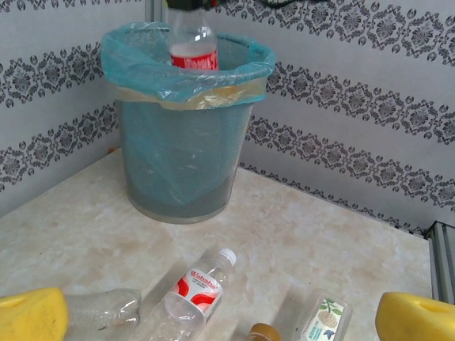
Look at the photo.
What is the fingertip distance to the red label seen at (207, 61)?
(A) 654 millimeters
(B) 378 millimeters
=> (B)
